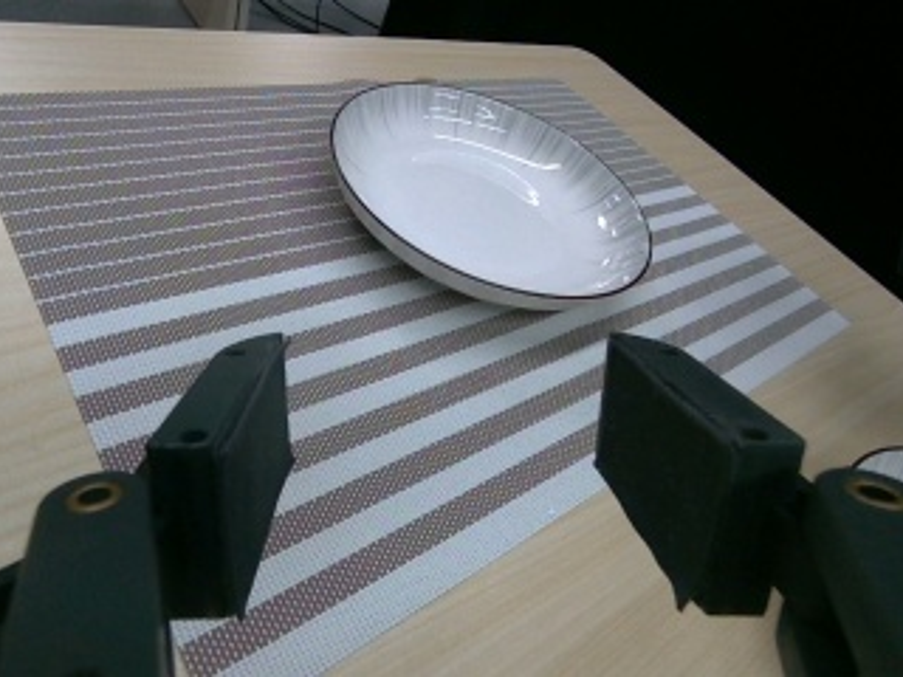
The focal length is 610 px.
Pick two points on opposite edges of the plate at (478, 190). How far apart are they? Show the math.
Real span ≈ 17.7 cm
Edges: (333, 122), (641, 276)
Span in pixels = sqrt((641 - 333)^2 + (276 - 122)^2) = 344 px
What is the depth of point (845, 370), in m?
0.37
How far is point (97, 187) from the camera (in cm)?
27.9
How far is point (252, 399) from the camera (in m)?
0.08
